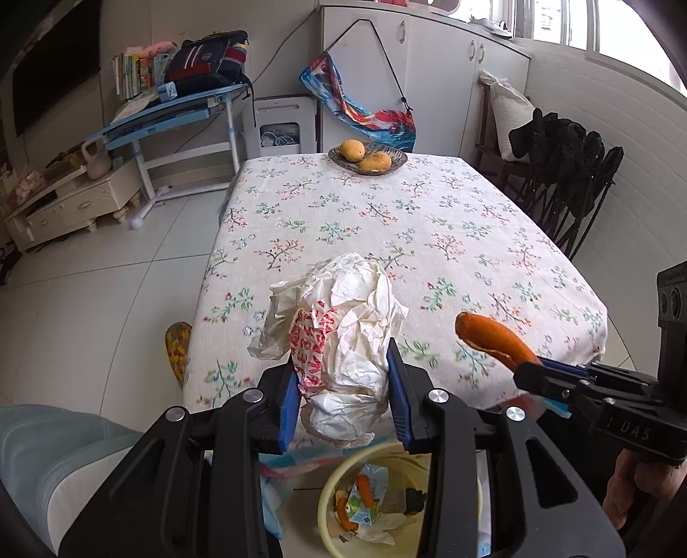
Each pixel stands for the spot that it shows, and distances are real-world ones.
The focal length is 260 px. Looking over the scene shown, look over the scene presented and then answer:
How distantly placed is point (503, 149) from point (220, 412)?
147.9cm

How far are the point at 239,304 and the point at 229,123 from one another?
47.62 inches

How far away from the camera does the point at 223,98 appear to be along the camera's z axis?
2.784ft

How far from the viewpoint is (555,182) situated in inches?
34.83

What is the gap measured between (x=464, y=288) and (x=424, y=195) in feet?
0.675

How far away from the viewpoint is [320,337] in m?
0.092

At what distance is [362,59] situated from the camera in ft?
2.969

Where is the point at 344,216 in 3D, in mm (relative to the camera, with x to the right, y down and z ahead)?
(3, -82, 344)

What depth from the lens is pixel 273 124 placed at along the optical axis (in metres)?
1.101

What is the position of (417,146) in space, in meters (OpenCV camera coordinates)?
(0.415, -0.720, 1.272)

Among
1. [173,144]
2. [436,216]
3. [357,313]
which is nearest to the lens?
[357,313]

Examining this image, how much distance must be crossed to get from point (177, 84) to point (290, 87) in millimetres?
643

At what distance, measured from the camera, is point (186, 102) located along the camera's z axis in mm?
734

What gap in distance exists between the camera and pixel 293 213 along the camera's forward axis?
34.9 centimetres

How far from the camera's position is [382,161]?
432mm

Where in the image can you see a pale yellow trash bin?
(326, 507)

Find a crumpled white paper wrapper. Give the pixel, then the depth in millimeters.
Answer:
(344, 326), 96 millimeters

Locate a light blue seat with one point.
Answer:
(43, 455)

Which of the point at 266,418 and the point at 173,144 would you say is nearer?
the point at 266,418

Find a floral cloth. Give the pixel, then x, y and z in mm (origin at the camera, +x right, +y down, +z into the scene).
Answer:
[387, 223], at (59, -72, 339)

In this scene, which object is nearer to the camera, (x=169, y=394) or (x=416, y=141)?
(x=169, y=394)
